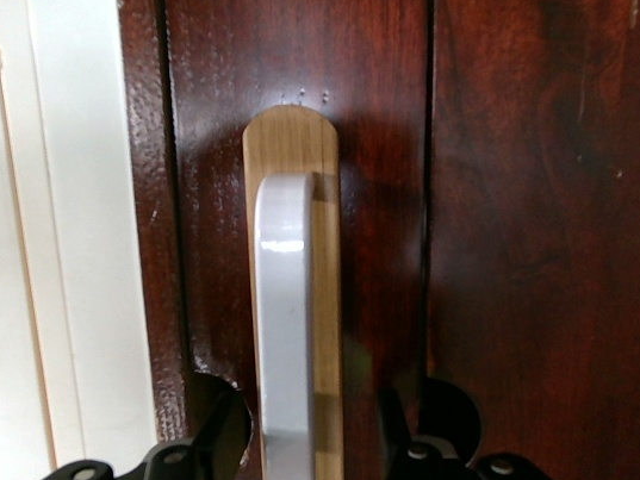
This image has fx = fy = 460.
> For this image, determine the depth of point 227,79. A rough figure will do.
Relative to the camera, point 227,79 sits at a depth of 14 centimeters.
> Find out if point 433,66 is farther than 6 centimeters from the camera
(yes/no)
yes
> Find the distance between point 212,111 and the camera. A rough figure will do.
The distance from the camera to point 212,111 comes out to 14 centimeters.
